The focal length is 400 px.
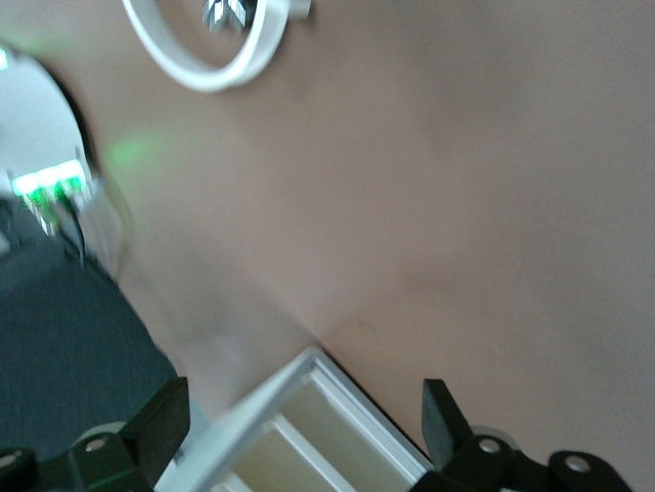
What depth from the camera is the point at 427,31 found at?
9.01 inches

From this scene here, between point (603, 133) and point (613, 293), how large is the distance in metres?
0.101

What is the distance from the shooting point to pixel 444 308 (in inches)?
12.69

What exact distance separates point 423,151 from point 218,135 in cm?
19.9

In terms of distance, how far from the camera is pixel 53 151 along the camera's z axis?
0.478 m

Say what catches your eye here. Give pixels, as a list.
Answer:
- white ring [211, 46]

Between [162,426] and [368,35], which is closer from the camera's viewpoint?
[162,426]

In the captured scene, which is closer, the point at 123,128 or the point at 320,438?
the point at 320,438

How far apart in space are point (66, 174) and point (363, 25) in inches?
17.51

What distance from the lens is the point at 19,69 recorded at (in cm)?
47.2

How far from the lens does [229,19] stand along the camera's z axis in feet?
0.947

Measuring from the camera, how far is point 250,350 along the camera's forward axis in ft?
1.768

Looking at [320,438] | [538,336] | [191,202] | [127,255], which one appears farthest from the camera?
[127,255]

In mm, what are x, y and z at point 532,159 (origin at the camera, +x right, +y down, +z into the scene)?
(119, -53, 232)

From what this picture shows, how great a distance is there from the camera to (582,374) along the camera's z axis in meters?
0.283

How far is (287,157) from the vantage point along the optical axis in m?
0.334

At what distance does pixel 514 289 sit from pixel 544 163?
0.306 ft

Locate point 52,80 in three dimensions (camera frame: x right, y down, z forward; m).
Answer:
(-0.334, -0.204, 0.472)
